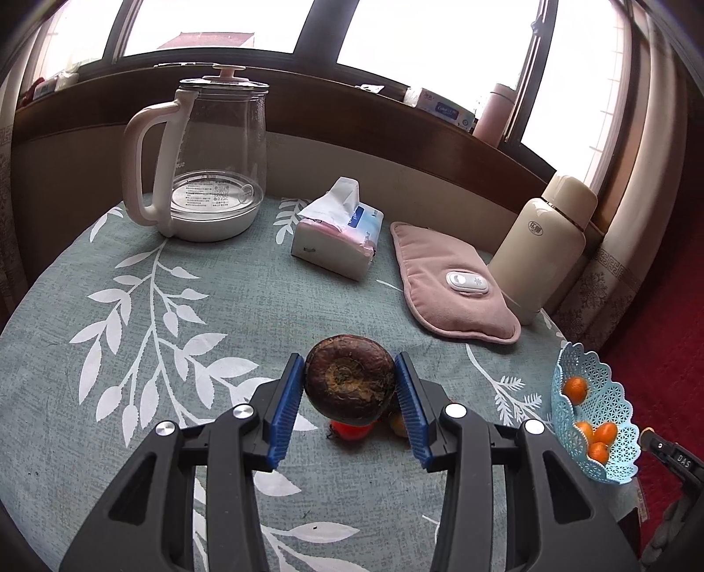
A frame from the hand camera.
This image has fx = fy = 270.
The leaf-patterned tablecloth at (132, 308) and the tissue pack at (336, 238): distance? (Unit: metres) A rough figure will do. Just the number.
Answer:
0.22
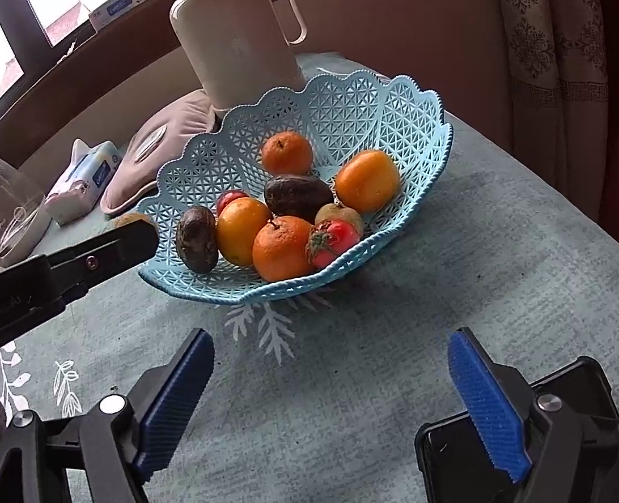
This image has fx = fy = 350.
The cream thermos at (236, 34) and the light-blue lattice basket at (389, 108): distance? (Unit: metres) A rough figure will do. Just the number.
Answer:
0.21
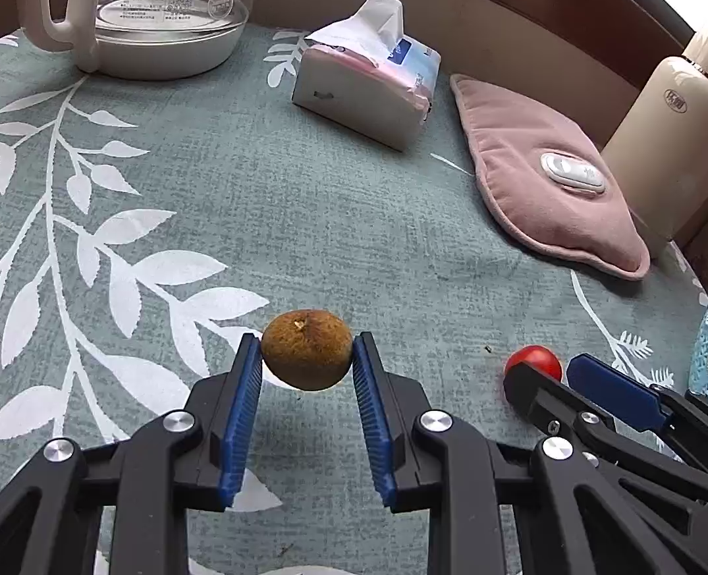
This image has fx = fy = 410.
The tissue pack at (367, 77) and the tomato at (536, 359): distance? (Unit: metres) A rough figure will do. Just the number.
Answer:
0.20
